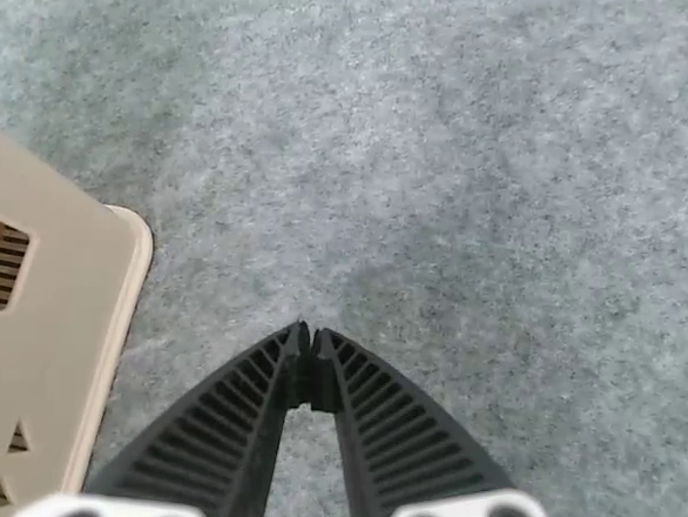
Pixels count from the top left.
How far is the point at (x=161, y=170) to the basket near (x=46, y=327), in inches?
About 3.1 inches, straight-line.
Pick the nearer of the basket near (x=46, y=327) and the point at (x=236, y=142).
The basket near (x=46, y=327) is closer.
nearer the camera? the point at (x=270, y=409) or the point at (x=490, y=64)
The point at (x=270, y=409) is nearer.
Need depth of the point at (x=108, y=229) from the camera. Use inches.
7.3 inches from the camera.
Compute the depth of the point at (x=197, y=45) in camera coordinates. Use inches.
The point at (x=197, y=45) sits about 9.1 inches away.
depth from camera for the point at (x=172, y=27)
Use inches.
Roughly 9.3 inches.
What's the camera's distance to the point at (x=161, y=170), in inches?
Looks like 8.5 inches.
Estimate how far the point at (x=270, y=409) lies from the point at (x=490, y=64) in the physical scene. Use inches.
~6.4 inches
